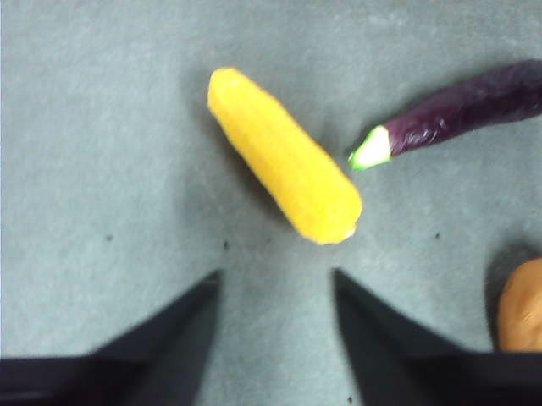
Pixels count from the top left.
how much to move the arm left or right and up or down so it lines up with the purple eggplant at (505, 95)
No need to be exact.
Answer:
Correction is 15 centimetres right and 5 centimetres up.
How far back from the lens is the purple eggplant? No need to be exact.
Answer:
Looks like 26 centimetres.
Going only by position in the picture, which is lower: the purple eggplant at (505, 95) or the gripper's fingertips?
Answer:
The gripper's fingertips are lower in the picture.
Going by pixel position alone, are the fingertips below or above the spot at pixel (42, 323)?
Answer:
The fingertips appear above the spot at pixel (42, 323) in the image.
